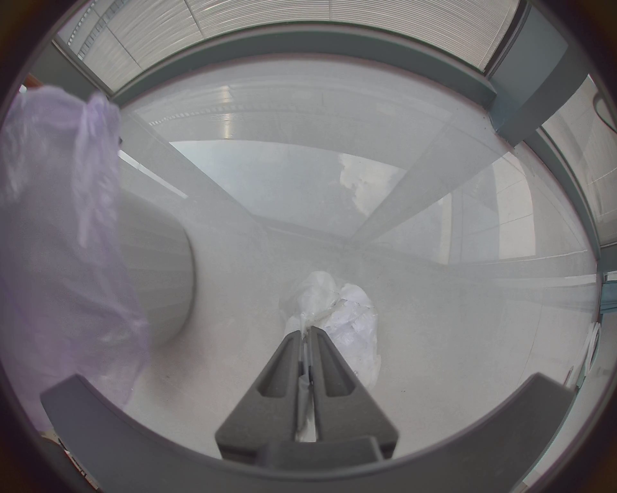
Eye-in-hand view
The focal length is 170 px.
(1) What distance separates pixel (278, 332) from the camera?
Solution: 13.6 centimeters
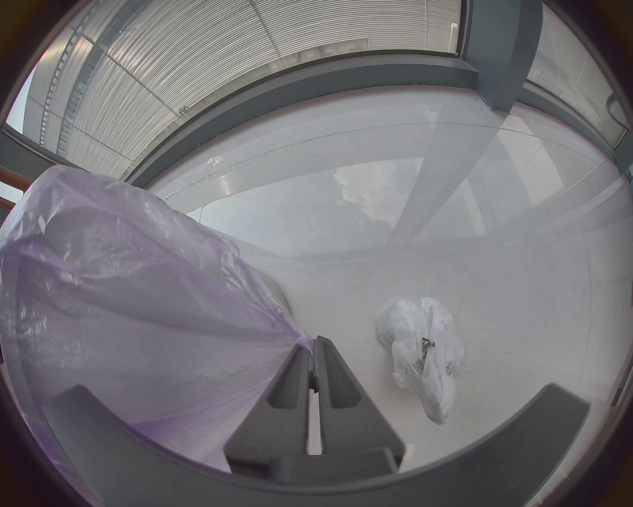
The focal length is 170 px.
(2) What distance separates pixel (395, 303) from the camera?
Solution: 18.2 centimeters
